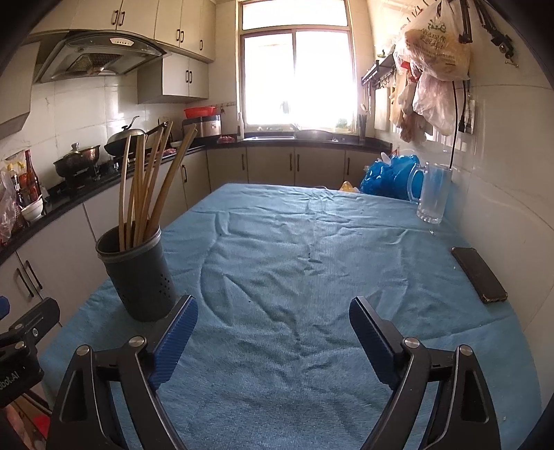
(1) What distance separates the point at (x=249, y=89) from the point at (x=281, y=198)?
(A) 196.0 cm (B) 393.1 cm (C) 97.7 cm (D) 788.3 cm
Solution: (A)
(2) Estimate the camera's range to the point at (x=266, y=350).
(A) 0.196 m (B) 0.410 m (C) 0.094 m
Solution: (A)
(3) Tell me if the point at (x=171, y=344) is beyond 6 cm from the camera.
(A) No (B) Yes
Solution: (B)
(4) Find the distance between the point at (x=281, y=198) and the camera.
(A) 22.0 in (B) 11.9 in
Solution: (A)
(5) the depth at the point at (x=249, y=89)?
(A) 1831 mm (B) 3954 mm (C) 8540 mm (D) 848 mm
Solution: (A)
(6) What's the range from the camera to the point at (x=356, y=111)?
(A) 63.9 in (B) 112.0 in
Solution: (A)
